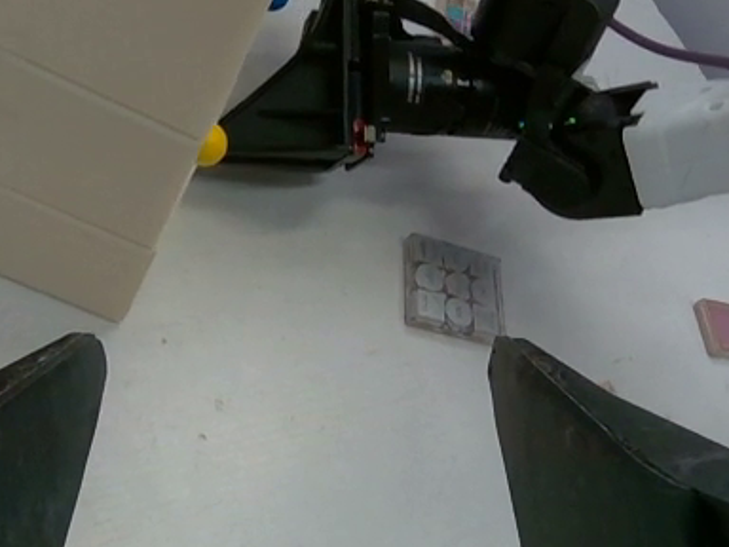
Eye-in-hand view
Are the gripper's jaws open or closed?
The gripper's jaws are open, with a wide gap between them.
Identify the one closer to the camera: point column 162, row 407 or point column 678, row 473. Format: JSON
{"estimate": "point column 678, row 473"}
What's the range from the camera to point column 481, row 261? (Unit: metres) Format: JSON
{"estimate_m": 0.515}
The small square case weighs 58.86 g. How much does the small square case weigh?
58.86 g
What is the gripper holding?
Nothing
What depth does the camera see the silver palette at column 452, row 283 at? (Unit: metres) Format: JSON
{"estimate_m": 0.493}
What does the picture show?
A wrist-camera view of a white surface with a small, flat square case with a grid of pale shapes, a black and white robot arm, a beige panelled object and the dark jaws of a gripper.
